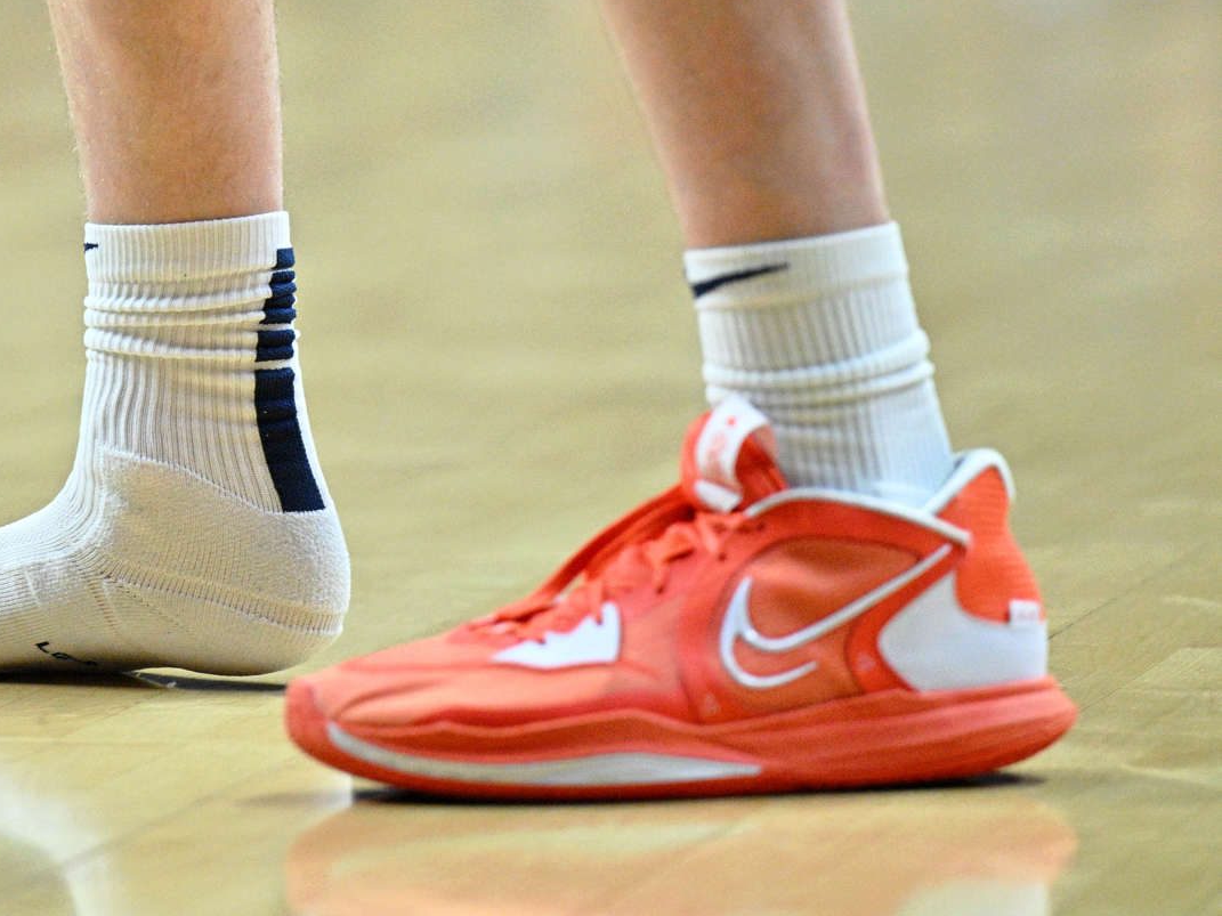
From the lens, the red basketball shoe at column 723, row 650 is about 1.47 m away.
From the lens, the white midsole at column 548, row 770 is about 1.46 m away.
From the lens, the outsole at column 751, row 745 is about 1.46 m away.
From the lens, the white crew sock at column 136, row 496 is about 1.74 m away.
